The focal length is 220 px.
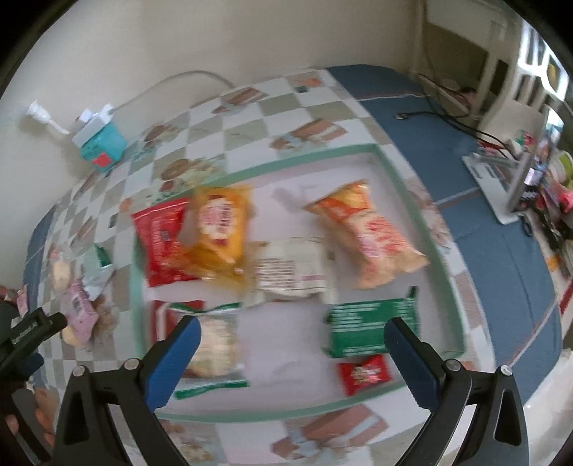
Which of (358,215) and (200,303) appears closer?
(358,215)

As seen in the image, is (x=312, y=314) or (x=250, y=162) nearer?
(x=312, y=314)

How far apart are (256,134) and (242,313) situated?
245 mm

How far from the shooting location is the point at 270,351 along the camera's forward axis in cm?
17.9

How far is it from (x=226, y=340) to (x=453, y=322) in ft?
0.649

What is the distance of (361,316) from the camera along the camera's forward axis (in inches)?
6.09

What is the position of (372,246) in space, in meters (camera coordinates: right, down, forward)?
(0.062, -0.005, 0.158)

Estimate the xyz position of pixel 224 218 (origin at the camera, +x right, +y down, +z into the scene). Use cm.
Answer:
(-5.8, -3.0, 18.5)

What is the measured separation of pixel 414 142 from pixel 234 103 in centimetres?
31.8

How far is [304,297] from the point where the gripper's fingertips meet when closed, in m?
0.051

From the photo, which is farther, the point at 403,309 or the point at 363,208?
the point at 363,208

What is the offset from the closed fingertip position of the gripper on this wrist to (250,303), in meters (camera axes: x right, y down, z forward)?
(-0.037, 0.008, 0.059)

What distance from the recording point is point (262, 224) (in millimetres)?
225

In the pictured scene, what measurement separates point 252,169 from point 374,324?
0.191m

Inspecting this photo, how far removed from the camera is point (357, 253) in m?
0.165

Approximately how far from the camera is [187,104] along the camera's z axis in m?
0.359

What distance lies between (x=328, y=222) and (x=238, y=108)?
295mm

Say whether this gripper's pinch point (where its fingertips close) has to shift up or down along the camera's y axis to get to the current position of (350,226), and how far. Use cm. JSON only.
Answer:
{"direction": "up", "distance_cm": 5.8}

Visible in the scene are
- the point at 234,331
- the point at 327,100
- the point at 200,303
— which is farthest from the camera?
the point at 327,100

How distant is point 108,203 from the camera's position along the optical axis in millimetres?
292

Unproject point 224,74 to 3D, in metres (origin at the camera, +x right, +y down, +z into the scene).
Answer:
(-0.137, -0.368, 0.329)

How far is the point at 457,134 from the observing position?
25.0 cm

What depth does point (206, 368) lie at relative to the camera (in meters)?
0.157

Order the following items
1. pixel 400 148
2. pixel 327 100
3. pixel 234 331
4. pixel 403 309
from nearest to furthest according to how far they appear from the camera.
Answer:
1. pixel 403 309
2. pixel 234 331
3. pixel 400 148
4. pixel 327 100

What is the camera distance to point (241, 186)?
0.774 feet

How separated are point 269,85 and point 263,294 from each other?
1.289 feet

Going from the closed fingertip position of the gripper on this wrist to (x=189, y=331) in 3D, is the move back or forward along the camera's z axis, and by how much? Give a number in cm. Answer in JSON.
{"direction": "back", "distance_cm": 3.8}
